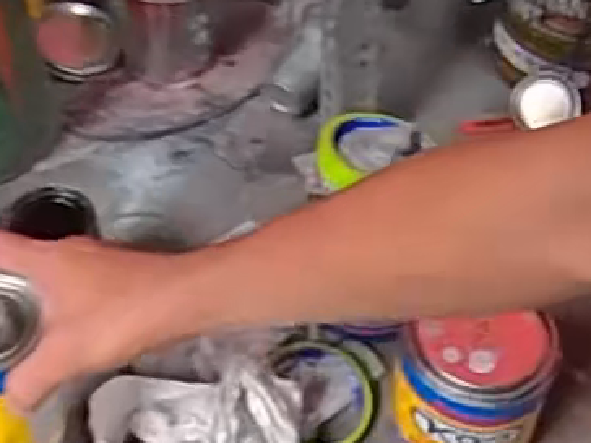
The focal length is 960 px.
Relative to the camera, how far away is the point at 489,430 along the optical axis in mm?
671

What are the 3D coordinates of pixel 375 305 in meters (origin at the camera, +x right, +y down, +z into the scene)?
(0.038, 0.040, 0.479)

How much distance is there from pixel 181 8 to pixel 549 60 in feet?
1.235

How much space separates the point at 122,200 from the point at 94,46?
26.7 centimetres

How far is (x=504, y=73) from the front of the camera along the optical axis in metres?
1.060

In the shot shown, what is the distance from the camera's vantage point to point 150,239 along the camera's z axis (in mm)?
891

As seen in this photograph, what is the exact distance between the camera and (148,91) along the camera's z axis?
1025 millimetres

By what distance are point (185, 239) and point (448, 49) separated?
39.9 centimetres

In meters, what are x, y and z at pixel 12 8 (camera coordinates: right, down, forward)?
(-0.263, -0.198, 0.866)

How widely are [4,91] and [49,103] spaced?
11.0 cm

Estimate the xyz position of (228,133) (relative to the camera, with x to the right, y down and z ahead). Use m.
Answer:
(-0.070, -0.092, 0.989)

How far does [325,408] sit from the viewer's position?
0.773m

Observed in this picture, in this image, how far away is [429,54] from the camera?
1.079 metres

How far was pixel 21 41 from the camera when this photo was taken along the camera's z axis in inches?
36.36

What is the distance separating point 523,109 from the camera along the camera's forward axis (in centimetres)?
100.0

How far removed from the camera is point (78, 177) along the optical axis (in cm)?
94.5
